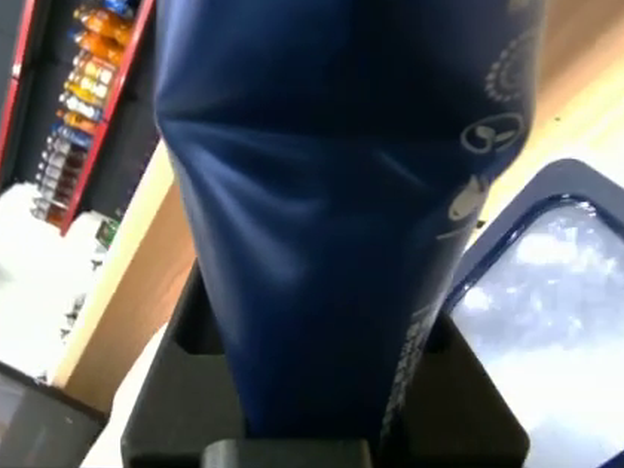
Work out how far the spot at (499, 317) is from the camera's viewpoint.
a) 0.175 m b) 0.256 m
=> a) 0.175 m
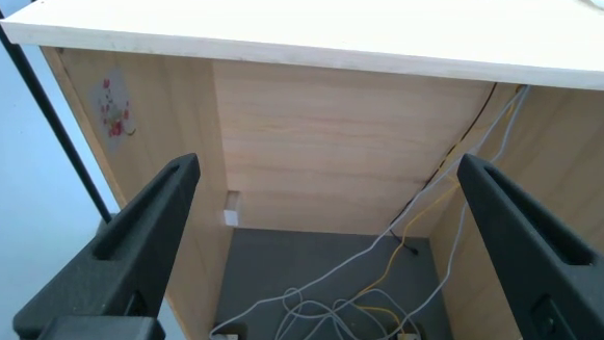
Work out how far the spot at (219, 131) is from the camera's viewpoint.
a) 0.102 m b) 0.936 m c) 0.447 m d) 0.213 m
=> b) 0.936 m
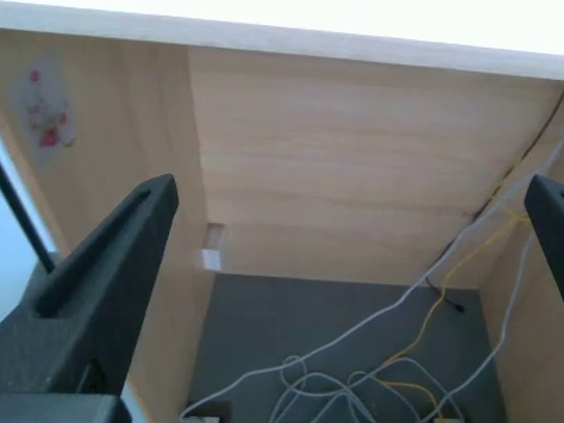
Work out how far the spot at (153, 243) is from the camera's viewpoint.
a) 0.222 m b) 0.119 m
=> b) 0.119 m
